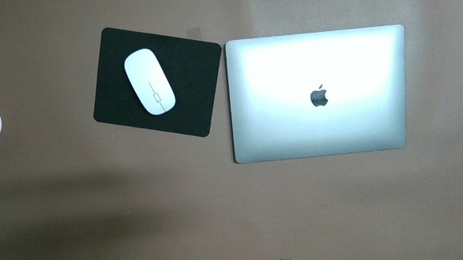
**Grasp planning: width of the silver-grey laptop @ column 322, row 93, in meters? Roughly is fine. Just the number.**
0.21

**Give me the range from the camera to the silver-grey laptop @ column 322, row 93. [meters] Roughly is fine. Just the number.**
0.53

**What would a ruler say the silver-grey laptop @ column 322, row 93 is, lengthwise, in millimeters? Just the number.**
302

